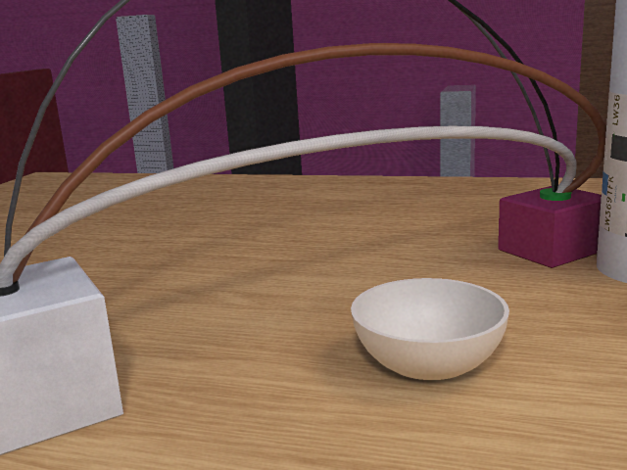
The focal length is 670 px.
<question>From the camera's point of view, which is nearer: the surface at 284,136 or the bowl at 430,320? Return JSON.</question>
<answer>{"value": "bowl at 430,320"}</answer>
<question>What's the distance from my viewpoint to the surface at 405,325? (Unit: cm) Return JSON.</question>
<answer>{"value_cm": 48.3}</answer>
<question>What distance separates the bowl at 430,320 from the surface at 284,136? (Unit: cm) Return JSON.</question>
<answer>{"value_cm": 219.9}</answer>
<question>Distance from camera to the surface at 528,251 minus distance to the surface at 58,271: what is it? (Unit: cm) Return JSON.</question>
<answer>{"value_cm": 19.4}</answer>
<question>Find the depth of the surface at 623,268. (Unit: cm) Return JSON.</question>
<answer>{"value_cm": 56.3}</answer>
